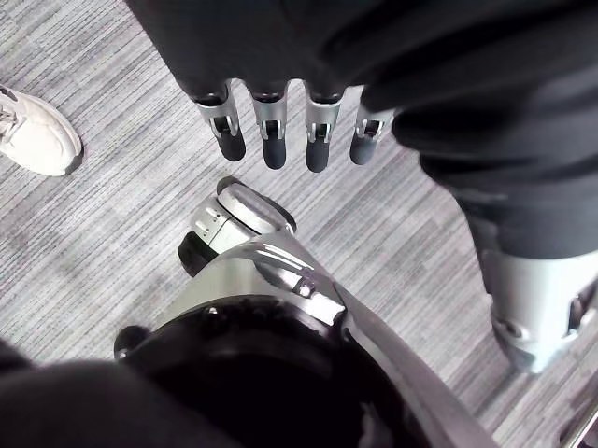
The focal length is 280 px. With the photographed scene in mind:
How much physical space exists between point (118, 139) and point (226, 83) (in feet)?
1.821

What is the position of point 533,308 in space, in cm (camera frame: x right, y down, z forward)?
(7.6, 2.6, 9.7)

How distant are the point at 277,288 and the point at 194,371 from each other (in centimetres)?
6.0

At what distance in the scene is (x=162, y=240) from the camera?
1.859 ft

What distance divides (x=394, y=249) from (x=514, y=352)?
568 mm

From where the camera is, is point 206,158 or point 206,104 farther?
point 206,158

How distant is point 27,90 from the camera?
1.628 feet

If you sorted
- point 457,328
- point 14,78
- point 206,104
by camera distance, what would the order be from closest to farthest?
point 206,104 < point 14,78 < point 457,328

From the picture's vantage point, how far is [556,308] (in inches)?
3.71

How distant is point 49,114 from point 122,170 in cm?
14.8

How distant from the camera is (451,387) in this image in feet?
2.418

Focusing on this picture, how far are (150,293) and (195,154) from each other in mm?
292

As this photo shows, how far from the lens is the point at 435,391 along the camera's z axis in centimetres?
11.7

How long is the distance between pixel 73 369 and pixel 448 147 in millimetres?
116

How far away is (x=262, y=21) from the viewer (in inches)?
2.43

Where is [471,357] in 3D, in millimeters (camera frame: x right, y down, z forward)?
(423, 324, 742)

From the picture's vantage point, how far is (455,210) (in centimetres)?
69.6

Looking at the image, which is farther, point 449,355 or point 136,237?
point 449,355

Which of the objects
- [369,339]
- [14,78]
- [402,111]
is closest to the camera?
[402,111]

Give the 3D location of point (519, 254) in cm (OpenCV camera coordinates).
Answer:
(6.2, 0.6, 8.4)

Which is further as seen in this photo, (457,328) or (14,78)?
(457,328)

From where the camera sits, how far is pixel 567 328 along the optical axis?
4.02 inches

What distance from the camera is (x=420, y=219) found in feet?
2.232
